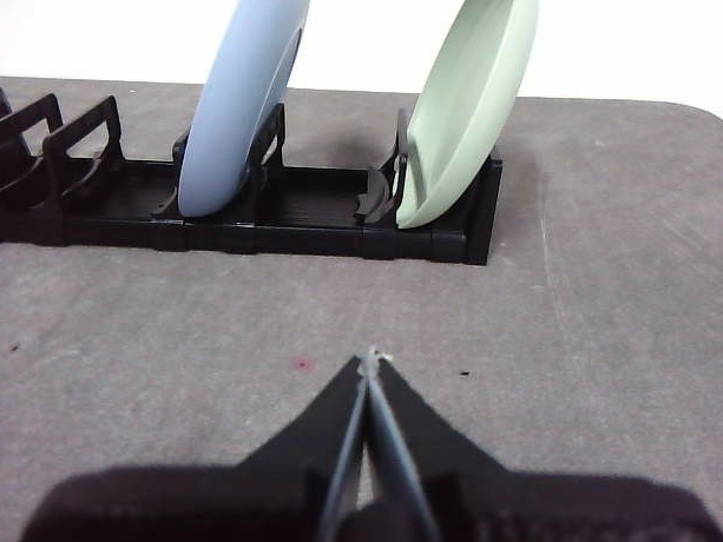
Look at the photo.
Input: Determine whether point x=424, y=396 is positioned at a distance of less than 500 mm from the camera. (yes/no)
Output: yes
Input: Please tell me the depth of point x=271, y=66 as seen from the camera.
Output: 307 mm
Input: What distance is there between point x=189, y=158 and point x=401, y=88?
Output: 468 mm
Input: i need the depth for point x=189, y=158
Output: 313 mm
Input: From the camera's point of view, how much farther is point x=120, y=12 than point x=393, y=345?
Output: 366 mm
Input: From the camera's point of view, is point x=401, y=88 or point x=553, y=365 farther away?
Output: point x=401, y=88
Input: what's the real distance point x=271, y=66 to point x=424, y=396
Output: 204 mm
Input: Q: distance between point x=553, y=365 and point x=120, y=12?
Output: 677 mm
